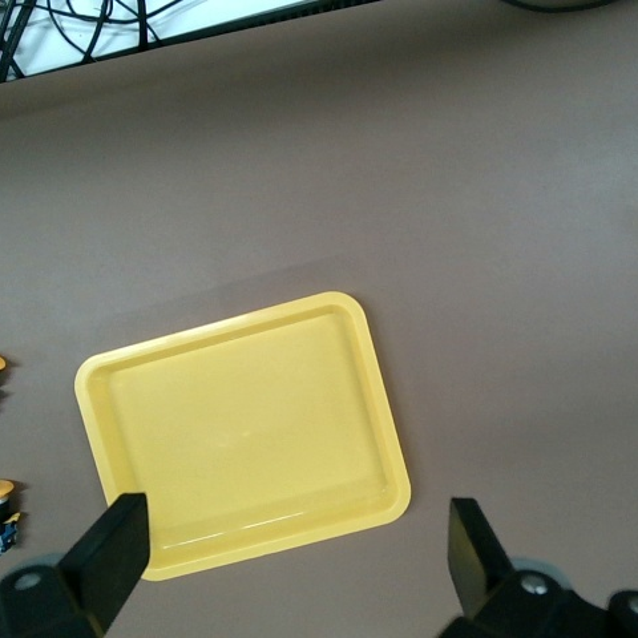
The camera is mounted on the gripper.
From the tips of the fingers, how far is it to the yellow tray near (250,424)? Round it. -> around 18 inches
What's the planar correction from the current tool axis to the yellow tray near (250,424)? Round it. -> left: 3 inches / down: 4 inches
